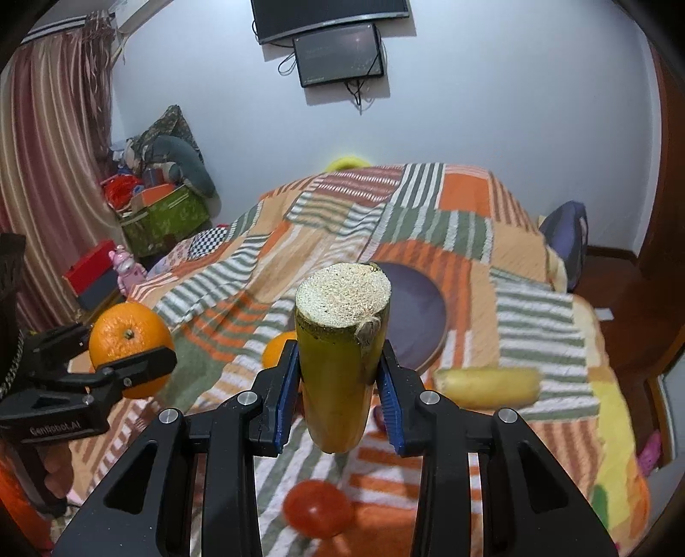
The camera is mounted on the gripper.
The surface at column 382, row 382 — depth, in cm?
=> 9.2 cm.
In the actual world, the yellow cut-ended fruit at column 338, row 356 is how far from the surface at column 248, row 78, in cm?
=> 153.8 cm.
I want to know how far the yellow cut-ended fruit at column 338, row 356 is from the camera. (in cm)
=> 8.5 cm.
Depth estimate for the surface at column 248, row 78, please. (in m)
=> 1.038 m.
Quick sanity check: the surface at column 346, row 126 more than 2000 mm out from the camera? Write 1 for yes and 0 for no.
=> 0
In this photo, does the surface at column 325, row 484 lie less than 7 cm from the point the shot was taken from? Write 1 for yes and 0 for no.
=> 0
